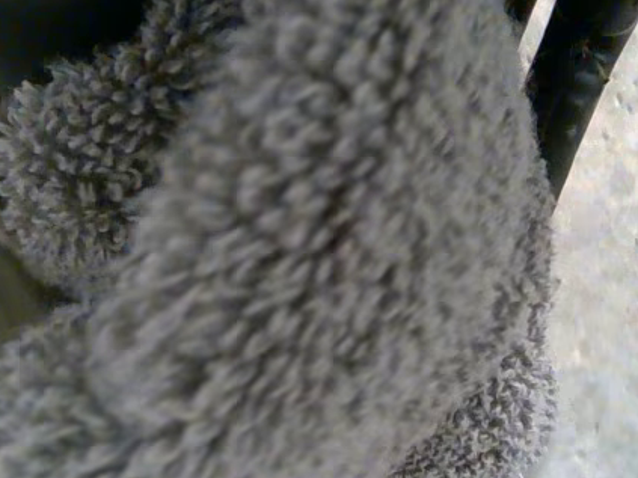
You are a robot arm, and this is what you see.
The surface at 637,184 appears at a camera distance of 43 cm.
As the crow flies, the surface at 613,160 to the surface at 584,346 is 14 cm.
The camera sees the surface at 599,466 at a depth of 44 cm.
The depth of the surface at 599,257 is 44 cm.
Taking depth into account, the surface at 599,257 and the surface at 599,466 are 15 cm apart.
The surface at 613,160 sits 44 cm from the camera.
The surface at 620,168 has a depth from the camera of 44 cm.
